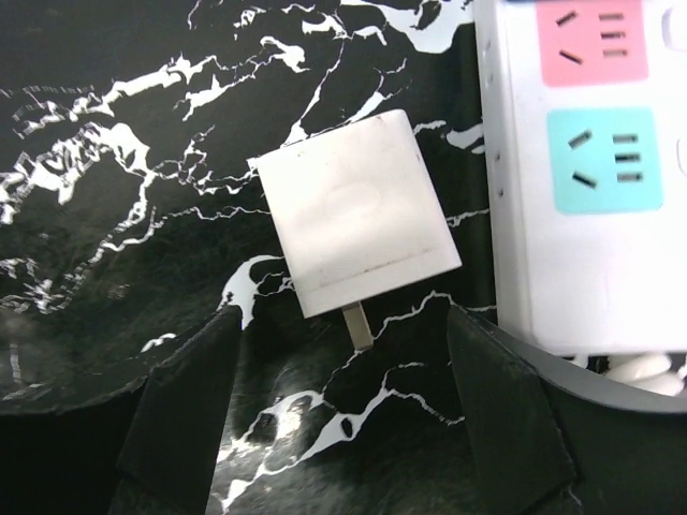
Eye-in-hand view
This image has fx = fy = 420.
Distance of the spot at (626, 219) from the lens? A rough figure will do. Approximately 13 cm
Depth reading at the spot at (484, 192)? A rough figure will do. Approximately 16 cm
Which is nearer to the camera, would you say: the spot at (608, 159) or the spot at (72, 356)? The spot at (608, 159)
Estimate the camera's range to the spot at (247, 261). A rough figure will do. Approximately 17 cm
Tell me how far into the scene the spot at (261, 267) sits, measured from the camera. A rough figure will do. Approximately 17 cm
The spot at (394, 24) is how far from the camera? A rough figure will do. Approximately 17 cm
